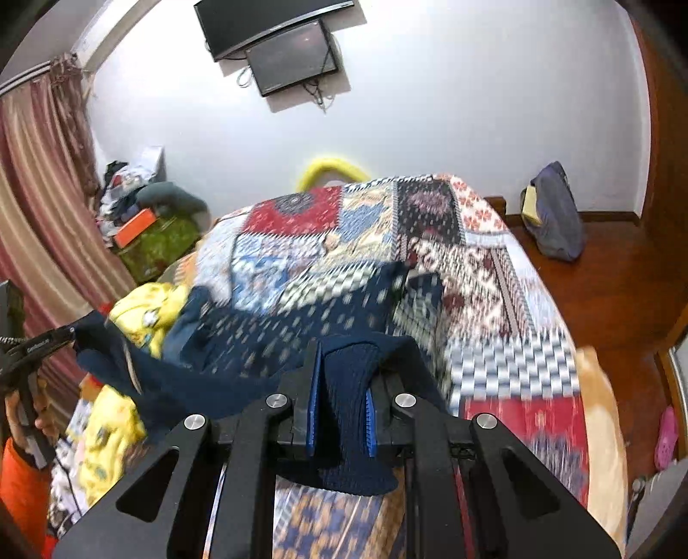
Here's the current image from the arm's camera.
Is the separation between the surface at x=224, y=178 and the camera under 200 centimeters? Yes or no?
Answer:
yes
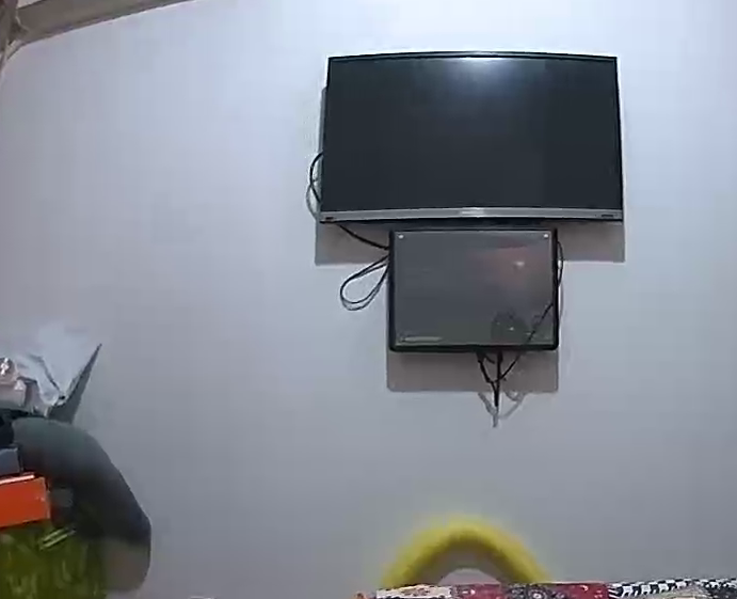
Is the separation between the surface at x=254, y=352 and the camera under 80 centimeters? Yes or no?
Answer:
no
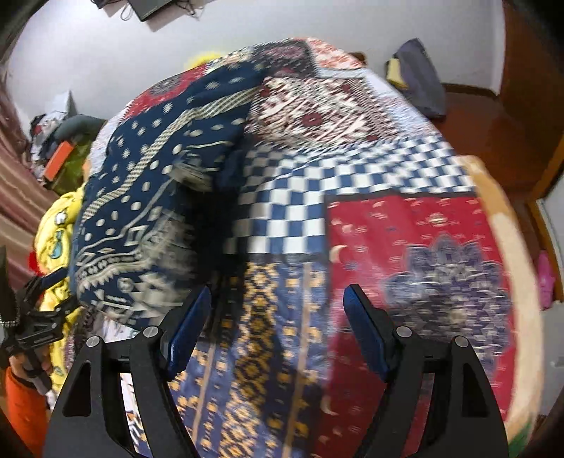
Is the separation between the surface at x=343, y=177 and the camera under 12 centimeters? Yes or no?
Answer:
no
